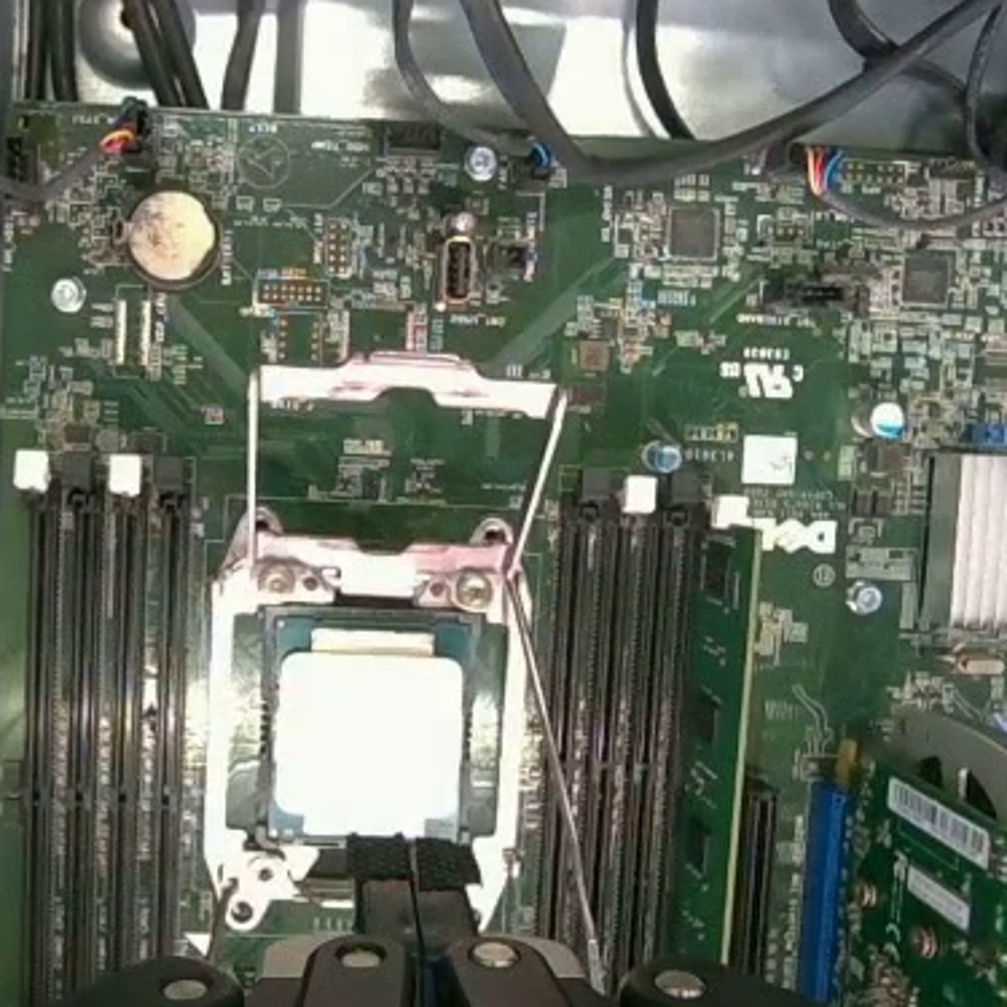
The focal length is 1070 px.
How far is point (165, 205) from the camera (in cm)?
24.2
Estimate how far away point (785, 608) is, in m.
0.261
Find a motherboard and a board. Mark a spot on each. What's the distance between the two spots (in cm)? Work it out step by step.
Motherboard: at (425, 460), depth ≈ 25.5 cm
Board: at (712, 315), depth ≈ 25.5 cm
Offset across the image ≈ 7.8 cm
Depth offset = 25.5 − 25.5 = 0.0 cm
Straight-line distance = √(offset across the image² + depth offset²) = √(7.8² + 0.0²) = 7.8 cm
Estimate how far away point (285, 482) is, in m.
0.253
